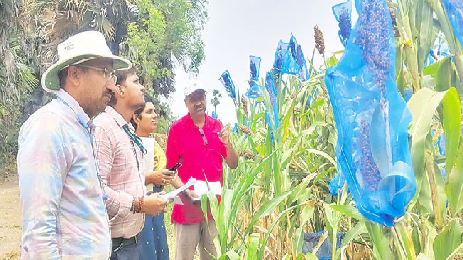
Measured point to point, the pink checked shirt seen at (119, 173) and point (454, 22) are one hundred forty-eight centimetres apart.
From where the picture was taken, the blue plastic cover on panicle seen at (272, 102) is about three hundred twenty-four centimetres away.
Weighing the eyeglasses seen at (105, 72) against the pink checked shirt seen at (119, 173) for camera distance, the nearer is the eyeglasses.
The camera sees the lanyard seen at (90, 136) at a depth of two hundred eighteen centimetres.
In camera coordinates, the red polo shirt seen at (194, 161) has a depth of three hundred forty-seven centimetres.
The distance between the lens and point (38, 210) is one hundred ninety-three centimetres.
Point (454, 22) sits one hundred ninety centimetres from the camera.
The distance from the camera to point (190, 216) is three hundred thirty-nine centimetres.
